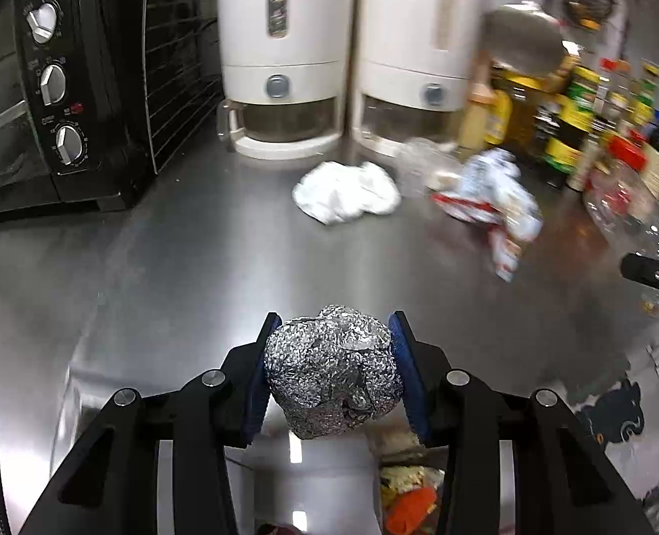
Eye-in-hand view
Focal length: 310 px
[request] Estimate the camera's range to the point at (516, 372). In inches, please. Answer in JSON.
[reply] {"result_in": 6.8}
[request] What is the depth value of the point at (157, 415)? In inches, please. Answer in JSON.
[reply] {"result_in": 2.6}
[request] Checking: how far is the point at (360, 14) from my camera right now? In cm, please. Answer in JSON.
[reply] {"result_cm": 27.0}
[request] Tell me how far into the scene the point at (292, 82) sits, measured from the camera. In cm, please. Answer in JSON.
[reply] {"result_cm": 27.7}
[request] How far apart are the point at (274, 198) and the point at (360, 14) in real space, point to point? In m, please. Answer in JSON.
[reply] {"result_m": 0.246}
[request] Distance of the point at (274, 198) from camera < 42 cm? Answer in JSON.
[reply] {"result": true}
